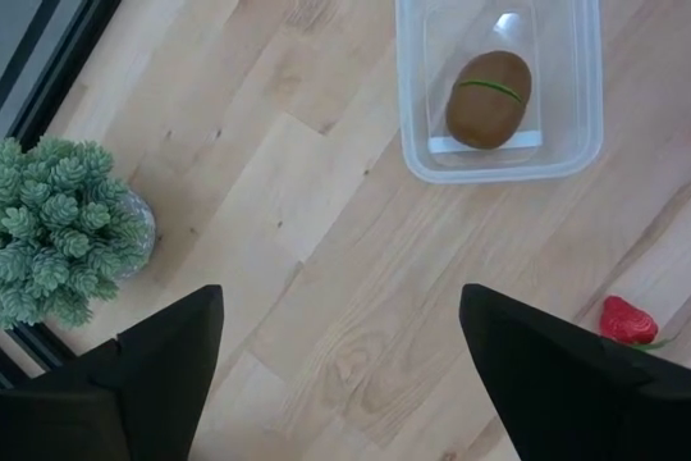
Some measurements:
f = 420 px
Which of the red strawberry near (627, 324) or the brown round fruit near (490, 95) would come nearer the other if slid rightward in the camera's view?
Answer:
The brown round fruit
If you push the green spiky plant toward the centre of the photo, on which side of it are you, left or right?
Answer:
Left
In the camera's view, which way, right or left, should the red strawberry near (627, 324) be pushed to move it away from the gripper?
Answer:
Right
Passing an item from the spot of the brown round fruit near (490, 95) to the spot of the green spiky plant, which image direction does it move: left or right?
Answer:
Left
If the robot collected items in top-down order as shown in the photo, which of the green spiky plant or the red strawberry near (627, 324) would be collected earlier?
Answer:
The green spiky plant
